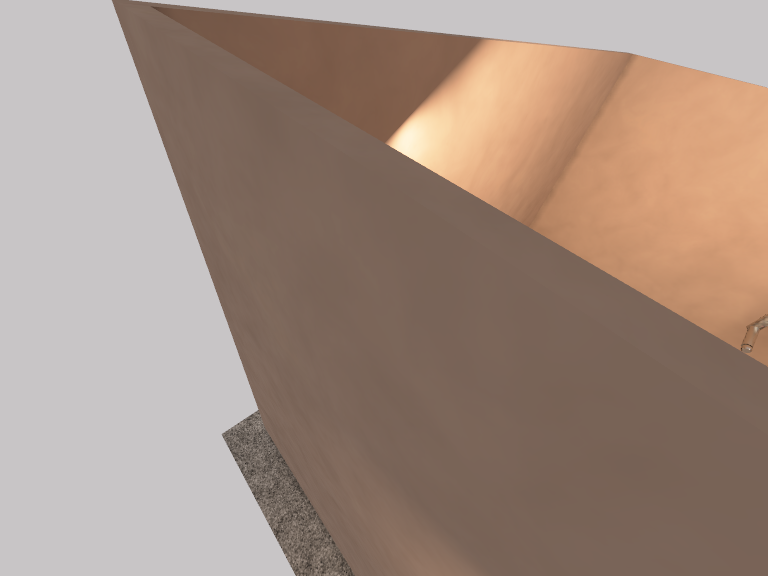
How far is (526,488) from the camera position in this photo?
0.25 meters

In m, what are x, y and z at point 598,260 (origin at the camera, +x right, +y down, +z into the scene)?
(2.361, -0.303, 3.290)

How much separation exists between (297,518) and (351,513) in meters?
1.25

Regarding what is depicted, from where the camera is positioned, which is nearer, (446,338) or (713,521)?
(713,521)

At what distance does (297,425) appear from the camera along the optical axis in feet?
3.37

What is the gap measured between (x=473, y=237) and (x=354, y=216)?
4.88 inches

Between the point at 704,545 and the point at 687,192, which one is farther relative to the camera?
the point at 687,192

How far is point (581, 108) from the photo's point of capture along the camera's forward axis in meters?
2.44

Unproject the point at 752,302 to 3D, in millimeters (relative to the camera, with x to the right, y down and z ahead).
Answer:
(3153, 124, 2558)

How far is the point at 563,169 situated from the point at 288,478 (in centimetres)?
378.3

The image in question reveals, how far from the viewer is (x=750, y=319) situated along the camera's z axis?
260.9cm

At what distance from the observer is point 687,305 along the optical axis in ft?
9.47

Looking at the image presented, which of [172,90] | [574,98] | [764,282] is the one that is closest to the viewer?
[172,90]

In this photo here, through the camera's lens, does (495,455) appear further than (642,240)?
No

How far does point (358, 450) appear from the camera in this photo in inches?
23.23

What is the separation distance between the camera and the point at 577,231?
332.5 centimetres

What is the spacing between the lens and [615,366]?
0.16m

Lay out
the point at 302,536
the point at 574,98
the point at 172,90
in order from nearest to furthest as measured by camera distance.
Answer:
the point at 172,90
the point at 302,536
the point at 574,98

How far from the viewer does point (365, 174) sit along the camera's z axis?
24.1 cm

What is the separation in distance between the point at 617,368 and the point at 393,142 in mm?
1260

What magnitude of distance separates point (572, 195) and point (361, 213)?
3712 millimetres

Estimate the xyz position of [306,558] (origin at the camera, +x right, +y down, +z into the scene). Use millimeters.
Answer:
(-454, 1586, 1753)

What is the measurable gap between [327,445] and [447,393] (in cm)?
63.7
